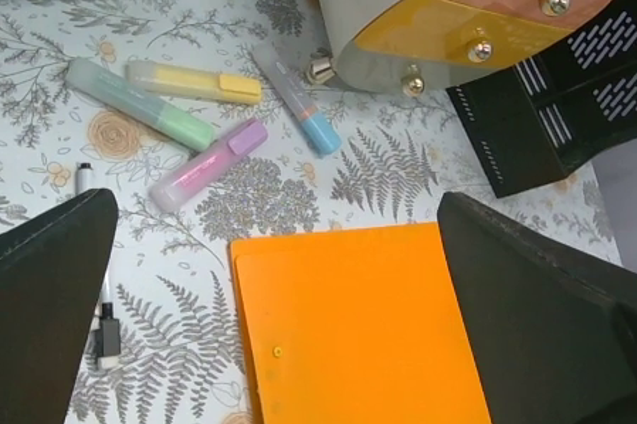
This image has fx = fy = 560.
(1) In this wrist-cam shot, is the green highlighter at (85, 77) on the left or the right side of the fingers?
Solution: Left.
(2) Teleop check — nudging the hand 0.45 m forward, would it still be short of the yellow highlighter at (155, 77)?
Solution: No.
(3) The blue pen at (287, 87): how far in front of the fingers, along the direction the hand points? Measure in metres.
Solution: Approximately 0.279 m.
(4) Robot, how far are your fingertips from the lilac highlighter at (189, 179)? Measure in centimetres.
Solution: Approximately 28.2 cm.
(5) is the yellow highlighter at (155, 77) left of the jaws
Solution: Yes.
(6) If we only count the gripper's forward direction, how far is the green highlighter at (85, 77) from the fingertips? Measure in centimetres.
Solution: Approximately 20.8 cm.
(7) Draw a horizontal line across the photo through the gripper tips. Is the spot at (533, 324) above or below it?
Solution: Below.
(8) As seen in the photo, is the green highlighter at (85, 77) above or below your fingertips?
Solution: Above.
